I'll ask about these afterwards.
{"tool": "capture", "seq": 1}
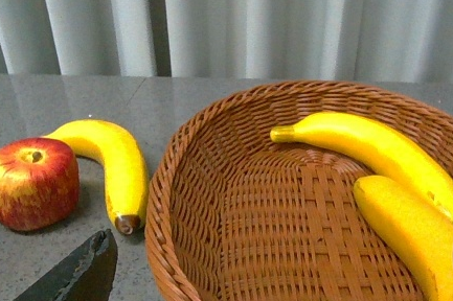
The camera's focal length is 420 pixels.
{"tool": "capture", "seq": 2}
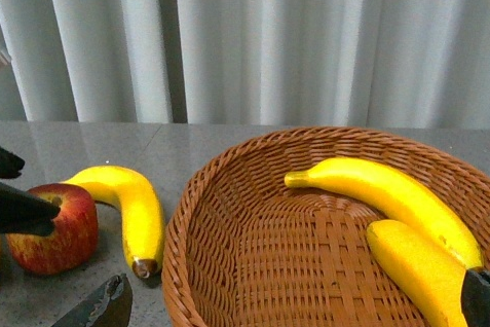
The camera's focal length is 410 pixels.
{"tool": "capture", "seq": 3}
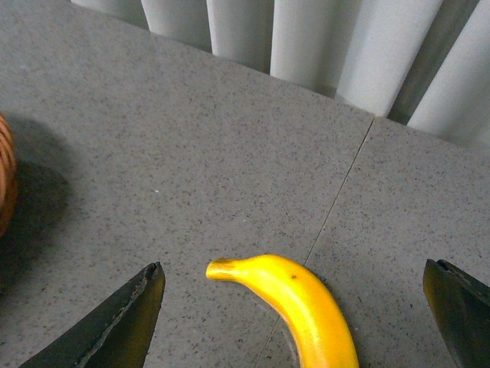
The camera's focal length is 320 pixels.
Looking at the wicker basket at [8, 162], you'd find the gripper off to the right in this shot.
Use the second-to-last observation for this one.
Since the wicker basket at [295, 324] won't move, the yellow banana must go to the left in the image to meet it.
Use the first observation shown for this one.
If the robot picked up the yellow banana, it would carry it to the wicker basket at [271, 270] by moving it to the left in the frame.
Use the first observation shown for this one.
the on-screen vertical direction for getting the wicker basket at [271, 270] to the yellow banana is up
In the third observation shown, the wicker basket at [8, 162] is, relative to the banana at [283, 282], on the left.
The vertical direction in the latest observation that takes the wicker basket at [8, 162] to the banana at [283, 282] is down.
